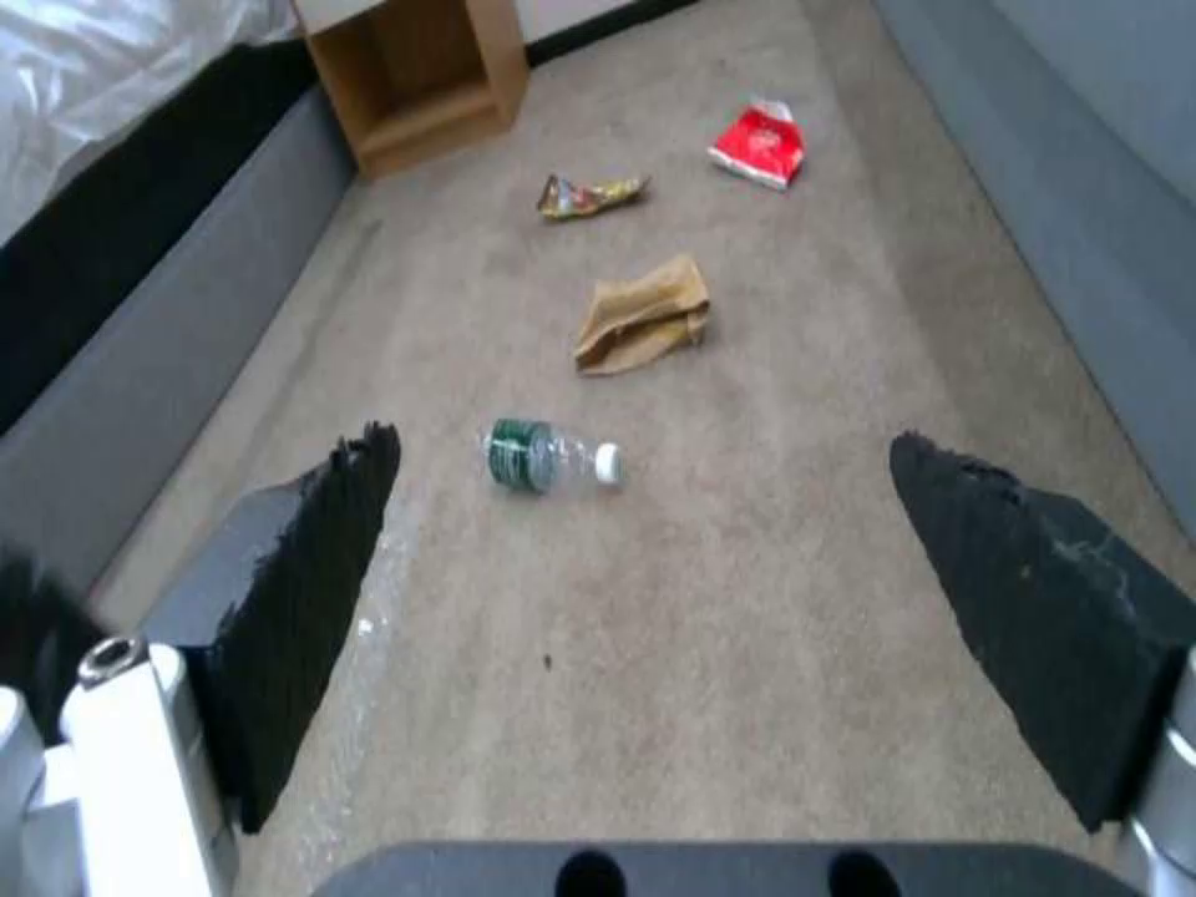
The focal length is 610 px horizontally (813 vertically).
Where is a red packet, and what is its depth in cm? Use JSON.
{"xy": [761, 145], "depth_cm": 95.0}
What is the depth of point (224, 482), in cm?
93.0
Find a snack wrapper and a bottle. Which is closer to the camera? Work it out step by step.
Snack wrapper: at (591, 196), depth ≈ 107.6 cm
Bottle: at (548, 457), depth ≈ 66.4 cm
Comparison: 66.4 < 107.6
Closer: bottle
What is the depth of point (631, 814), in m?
0.464
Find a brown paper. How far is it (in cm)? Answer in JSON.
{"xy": [643, 317], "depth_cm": 75.3}
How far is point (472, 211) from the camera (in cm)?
123.7
